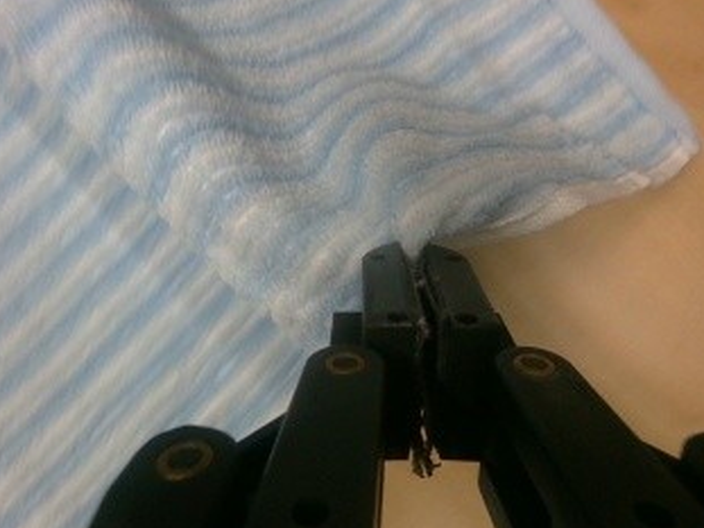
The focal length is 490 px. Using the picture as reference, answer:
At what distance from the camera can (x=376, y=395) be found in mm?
67

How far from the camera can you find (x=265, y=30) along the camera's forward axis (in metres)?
0.190

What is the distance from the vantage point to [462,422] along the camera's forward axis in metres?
0.080

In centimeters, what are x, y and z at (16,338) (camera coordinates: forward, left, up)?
(18.5, 12.6, -2.8)

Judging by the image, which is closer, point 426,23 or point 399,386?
point 399,386

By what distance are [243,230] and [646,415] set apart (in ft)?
0.534

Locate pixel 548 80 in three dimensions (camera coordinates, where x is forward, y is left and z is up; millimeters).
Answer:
(188, -76, 71)

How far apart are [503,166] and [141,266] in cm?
13.7

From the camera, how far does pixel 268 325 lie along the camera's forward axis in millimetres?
182

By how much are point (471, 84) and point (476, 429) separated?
14.9cm

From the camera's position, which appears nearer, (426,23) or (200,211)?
(200,211)

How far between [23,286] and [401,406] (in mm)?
170

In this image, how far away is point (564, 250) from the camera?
0.612ft

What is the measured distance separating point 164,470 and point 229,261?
4.59 inches

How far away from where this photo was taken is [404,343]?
0.080m

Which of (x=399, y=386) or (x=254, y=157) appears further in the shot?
(x=254, y=157)

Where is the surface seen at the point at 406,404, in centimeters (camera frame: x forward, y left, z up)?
(8.1, -0.9, -2.3)

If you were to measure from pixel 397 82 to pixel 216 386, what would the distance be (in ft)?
0.440

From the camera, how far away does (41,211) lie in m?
0.188

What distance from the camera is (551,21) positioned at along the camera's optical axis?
190 millimetres

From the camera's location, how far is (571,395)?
0.215 ft

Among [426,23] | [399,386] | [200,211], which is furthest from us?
[426,23]

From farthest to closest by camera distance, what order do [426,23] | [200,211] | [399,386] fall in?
[426,23] → [200,211] → [399,386]
